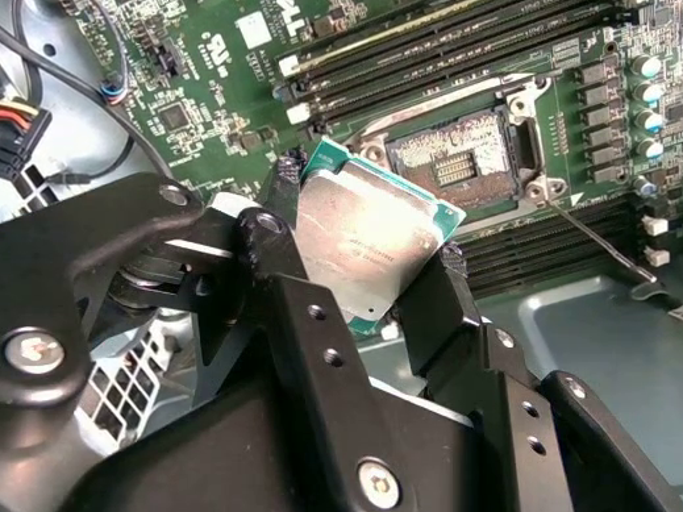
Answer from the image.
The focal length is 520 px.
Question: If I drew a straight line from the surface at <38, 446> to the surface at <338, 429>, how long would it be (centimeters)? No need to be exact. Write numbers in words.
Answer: Four centimetres.

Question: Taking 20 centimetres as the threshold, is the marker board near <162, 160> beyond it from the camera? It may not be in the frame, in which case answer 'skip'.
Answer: skip

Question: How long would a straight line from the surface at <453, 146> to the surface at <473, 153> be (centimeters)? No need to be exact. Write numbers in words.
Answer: One centimetre.

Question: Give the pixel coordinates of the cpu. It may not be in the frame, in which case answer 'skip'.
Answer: <375, 248>

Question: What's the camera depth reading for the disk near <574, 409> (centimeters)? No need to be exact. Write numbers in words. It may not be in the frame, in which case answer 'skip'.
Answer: skip

